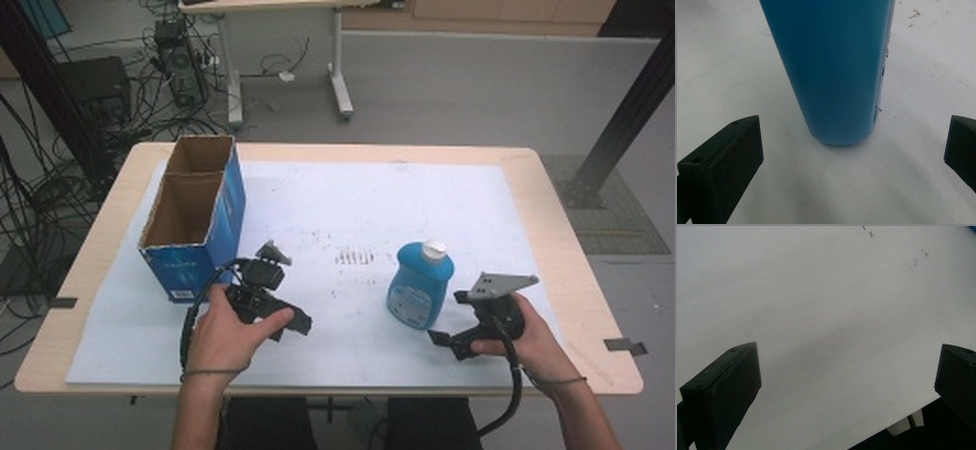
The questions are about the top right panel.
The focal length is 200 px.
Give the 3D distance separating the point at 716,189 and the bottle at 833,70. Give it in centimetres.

5.2 centimetres

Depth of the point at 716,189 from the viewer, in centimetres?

6.2 centimetres

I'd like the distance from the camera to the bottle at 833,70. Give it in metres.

0.070 metres

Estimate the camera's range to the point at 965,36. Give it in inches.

6.7 inches

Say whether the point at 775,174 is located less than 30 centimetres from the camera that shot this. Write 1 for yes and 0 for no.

1

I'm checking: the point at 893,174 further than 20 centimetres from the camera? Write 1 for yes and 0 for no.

0

